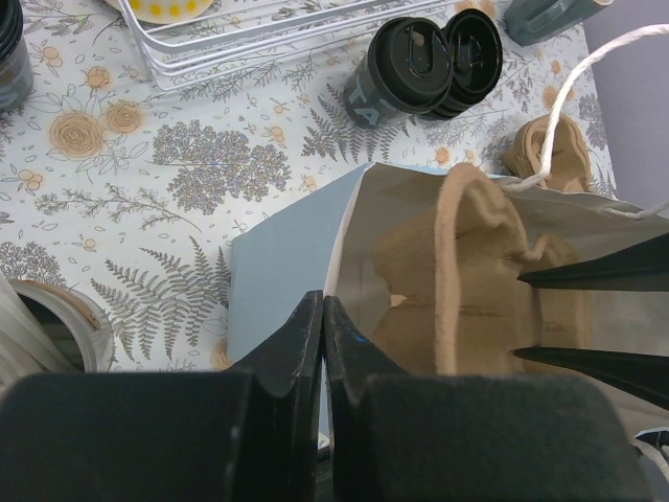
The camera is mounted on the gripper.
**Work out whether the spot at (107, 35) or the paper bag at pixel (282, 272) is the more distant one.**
the spot at (107, 35)

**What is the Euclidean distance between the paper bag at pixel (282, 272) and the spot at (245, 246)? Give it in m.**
0.104 meters

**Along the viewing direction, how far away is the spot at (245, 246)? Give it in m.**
0.340 meters

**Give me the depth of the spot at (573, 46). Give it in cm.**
62.8 centimeters

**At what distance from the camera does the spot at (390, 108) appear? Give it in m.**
0.383 meters

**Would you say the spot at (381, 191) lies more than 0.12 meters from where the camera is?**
yes

